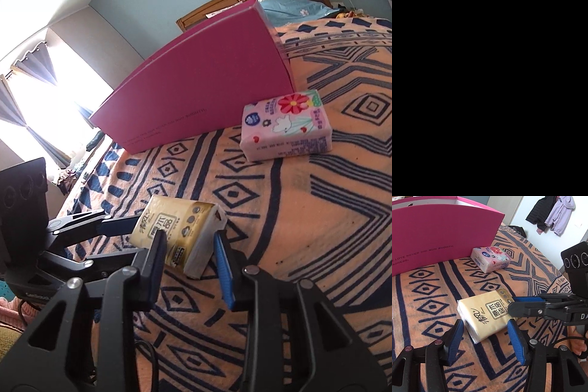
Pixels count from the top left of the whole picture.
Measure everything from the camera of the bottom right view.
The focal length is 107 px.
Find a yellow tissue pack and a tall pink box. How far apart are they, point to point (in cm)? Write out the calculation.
Yellow tissue pack: at (483, 310), depth: about 12.1 cm
Tall pink box: at (415, 237), depth: about 10.9 cm
Difference in the image plane: about 13.5 cm
Depth difference = 12.1 - 10.9 = 1.2 cm
Distance = sqrt(difference in the image plane^2 + depth difference^2) = sqrt(13.5^2 + 1.2^2) = 13.6 cm
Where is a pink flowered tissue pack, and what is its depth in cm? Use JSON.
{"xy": [490, 258], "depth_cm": 19.1}
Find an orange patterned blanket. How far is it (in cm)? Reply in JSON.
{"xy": [404, 310], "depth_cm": 10.7}
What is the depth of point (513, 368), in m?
0.107
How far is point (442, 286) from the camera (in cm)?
15.1
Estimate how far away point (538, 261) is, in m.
0.343
